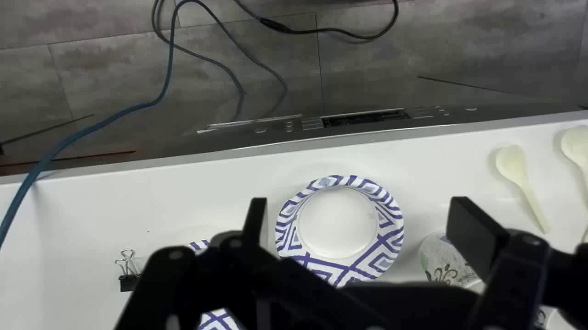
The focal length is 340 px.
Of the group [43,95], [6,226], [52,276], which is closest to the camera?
[6,226]

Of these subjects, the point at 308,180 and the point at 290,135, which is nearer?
the point at 308,180

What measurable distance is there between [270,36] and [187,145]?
0.797 m

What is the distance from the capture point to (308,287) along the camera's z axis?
8.7cm

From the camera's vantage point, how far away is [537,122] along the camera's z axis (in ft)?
1.288

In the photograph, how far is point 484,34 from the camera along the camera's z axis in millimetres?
1143

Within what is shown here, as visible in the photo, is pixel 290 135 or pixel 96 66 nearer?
pixel 290 135

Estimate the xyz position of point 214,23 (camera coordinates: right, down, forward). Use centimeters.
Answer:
(-27.4, -48.4, 113.4)

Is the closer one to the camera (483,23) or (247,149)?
(247,149)

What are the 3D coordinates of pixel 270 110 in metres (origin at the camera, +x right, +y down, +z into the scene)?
(-0.092, -0.206, 1.233)

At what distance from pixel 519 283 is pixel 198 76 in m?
1.231

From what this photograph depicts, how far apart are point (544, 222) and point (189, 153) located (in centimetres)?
45.6

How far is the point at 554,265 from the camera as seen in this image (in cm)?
11.1

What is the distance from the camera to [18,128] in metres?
1.266

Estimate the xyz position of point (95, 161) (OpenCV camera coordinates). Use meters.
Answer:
(-0.261, -0.007, 0.440)

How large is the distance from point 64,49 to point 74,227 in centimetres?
103.2

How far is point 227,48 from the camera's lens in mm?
1162

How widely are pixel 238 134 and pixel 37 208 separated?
0.263m

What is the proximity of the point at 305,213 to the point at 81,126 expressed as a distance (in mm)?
1172

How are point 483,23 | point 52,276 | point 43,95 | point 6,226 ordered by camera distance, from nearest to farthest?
point 6,226 → point 52,276 → point 483,23 → point 43,95

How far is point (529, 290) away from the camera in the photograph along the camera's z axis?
0.085 metres

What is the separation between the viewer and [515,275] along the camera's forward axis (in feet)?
0.298

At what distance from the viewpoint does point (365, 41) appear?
3.772ft
